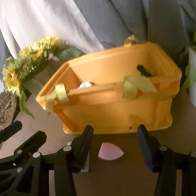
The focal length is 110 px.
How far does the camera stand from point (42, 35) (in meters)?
0.374

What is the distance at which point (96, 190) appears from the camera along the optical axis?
0.539 ft

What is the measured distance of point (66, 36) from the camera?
0.348 metres

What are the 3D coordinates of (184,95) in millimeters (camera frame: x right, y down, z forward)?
(255, -9, 251)

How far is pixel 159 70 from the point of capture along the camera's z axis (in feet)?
0.656

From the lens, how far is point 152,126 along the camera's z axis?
21.3cm

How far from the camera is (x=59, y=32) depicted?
1.111ft

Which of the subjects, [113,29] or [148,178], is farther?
[113,29]

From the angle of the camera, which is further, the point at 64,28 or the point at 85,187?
the point at 64,28

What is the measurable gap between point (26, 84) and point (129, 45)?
35.0 cm

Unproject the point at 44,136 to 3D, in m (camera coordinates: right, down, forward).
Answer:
(-0.073, 0.049, 0.128)

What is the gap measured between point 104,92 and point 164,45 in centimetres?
24.2

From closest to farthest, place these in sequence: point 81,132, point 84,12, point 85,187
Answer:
point 85,187 → point 81,132 → point 84,12

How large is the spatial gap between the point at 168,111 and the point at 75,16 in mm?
444

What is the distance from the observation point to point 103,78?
0.348m

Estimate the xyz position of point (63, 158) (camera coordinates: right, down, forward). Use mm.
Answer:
(-26, 42, 67)

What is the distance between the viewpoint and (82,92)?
174 millimetres

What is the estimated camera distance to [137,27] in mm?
270

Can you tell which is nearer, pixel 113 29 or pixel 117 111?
pixel 117 111

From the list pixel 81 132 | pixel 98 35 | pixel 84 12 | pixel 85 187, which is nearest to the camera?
pixel 85 187

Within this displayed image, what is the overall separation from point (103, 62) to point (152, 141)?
10.74 inches

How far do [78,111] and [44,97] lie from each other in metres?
0.079

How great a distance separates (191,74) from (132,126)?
0.560 ft
